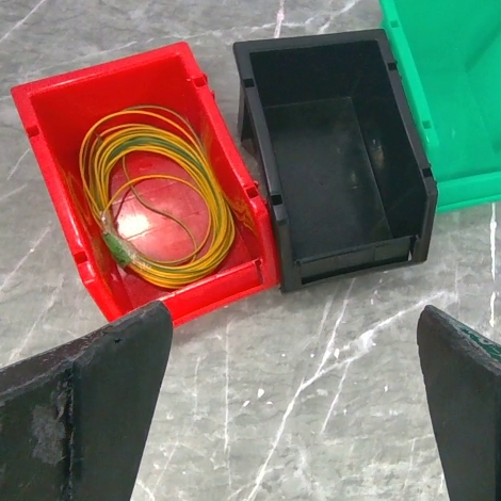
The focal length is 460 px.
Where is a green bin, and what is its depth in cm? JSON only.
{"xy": [486, 116], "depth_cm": 43.8}
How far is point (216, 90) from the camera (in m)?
0.405
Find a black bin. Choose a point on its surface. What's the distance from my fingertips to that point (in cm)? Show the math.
Where the fingertips would meet: pixel (292, 312), depth ≈ 14.9 cm
Black bin: pixel (329, 133), depth ≈ 41.3 cm
Ahead = object depth - fingertip depth = 41.3 - 14.9 = 26.4 cm
Right of the fingertips ≈ 2.3 cm
Down from the fingertips ≈ -12.9 cm
Straight-line distance = √(ahead² + right² + down²) = √(26.4² + 2.3² + (-12.9)²) = 29.5 cm
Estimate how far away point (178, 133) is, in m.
0.370
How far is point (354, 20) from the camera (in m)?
0.450
